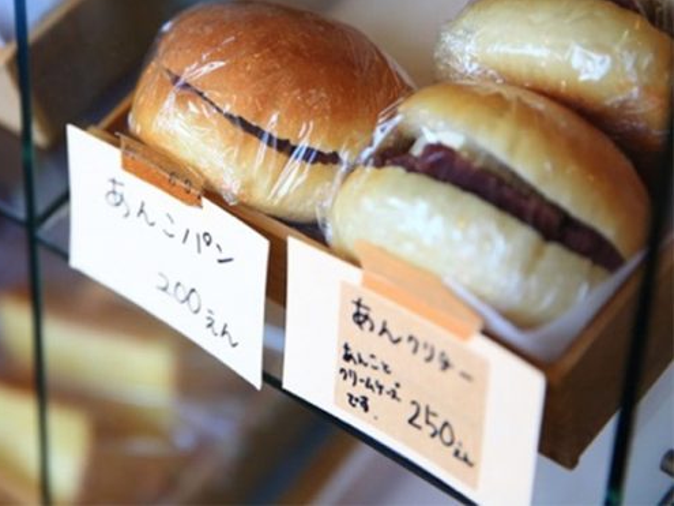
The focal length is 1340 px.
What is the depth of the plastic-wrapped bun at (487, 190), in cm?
62.2
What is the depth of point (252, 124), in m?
0.755
